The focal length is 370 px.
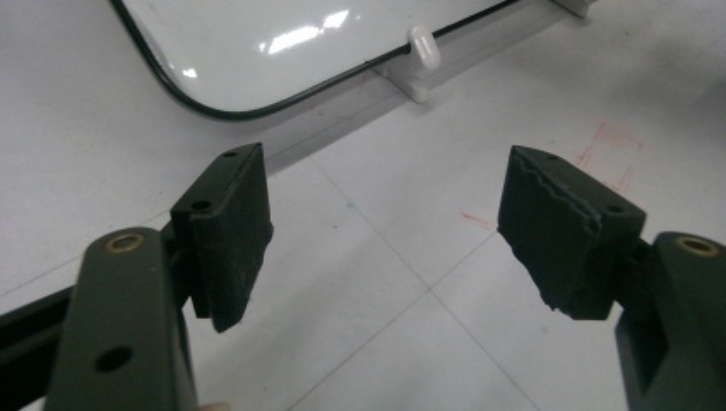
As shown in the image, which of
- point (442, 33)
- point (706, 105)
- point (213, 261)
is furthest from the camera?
point (706, 105)

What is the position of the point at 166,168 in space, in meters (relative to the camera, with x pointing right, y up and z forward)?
(-0.088, 0.017, 0.166)

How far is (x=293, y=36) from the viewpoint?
0.154 m

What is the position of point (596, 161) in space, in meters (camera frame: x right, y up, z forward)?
(0.125, 0.024, 0.198)

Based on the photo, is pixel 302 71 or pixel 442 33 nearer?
pixel 302 71

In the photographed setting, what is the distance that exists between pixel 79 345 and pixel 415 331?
109 millimetres

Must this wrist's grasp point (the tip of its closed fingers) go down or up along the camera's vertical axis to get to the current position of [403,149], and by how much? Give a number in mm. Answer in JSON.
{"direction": "up", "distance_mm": 23}

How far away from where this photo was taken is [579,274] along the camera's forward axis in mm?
78

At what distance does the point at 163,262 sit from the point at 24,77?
0.190 metres

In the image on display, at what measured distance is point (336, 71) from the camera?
165 millimetres

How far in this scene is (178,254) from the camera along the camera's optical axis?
0.255 feet

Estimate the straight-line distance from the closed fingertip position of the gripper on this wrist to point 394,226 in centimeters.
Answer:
5.8

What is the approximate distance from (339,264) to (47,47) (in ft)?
0.652

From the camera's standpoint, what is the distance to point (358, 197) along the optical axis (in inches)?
6.66

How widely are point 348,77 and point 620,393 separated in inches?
6.55

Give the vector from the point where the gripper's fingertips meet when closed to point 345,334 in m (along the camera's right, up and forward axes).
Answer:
(-0.011, -0.052, 0.029)

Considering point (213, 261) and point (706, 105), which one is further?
point (706, 105)

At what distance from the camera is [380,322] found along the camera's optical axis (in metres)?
0.140

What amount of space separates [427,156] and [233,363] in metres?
0.125

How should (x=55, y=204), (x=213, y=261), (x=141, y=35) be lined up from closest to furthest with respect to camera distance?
(x=213, y=261) → (x=141, y=35) → (x=55, y=204)

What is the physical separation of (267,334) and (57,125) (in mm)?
142

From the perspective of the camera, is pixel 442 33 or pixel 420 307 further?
pixel 442 33

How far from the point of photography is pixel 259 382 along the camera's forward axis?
125 millimetres

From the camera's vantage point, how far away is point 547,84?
0.749 feet

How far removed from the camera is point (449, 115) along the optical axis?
20.4cm

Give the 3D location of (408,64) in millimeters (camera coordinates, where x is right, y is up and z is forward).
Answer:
(23, 73, 191)

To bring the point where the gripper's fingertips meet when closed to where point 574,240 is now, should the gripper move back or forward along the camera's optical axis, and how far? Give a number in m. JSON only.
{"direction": "back", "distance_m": 0.029}
